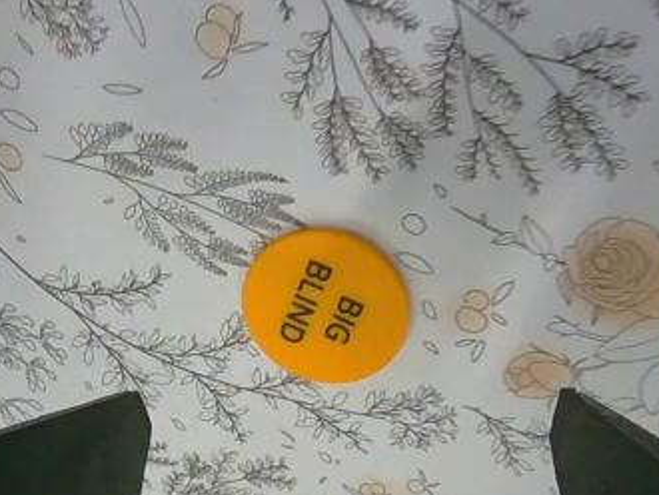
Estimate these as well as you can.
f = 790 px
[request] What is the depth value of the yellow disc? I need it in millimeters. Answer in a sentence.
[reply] The picture puts the yellow disc at a depth of 222 mm.
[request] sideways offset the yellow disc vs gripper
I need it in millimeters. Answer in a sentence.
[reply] With respect to the gripper tips, the lateral displacement of the yellow disc is 7 mm to the left.
